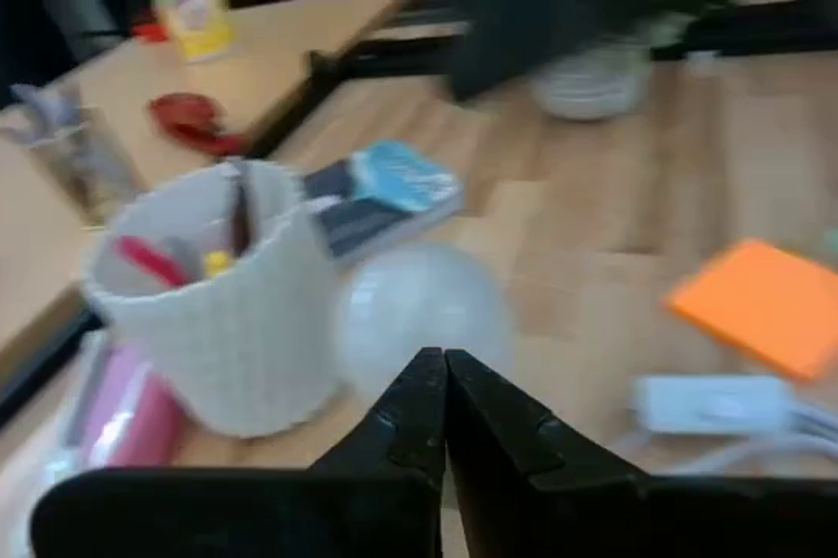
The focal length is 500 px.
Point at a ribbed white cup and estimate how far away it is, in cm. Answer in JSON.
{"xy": [230, 332], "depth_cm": 23.2}
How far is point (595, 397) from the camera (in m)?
0.263
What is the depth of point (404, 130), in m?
0.535
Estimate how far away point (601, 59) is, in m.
0.403
